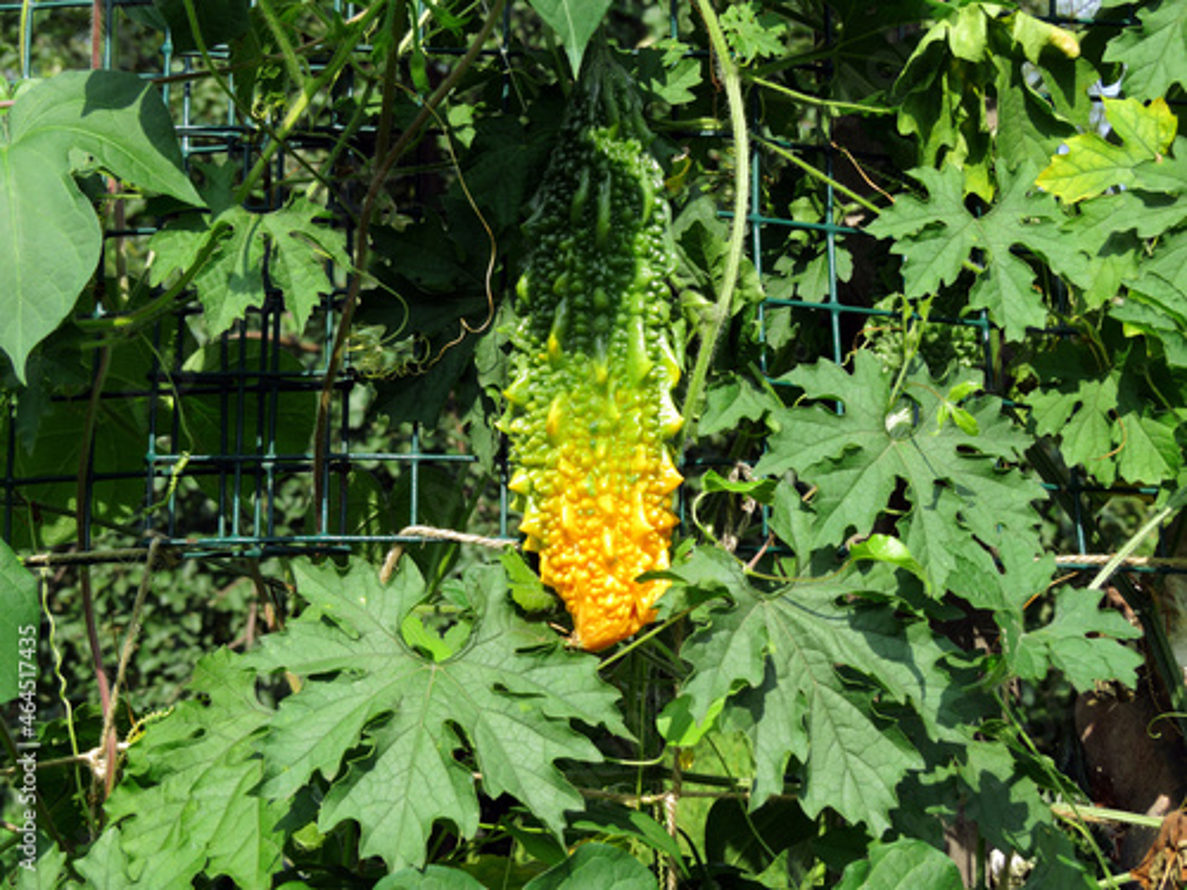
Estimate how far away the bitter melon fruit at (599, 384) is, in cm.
66.8
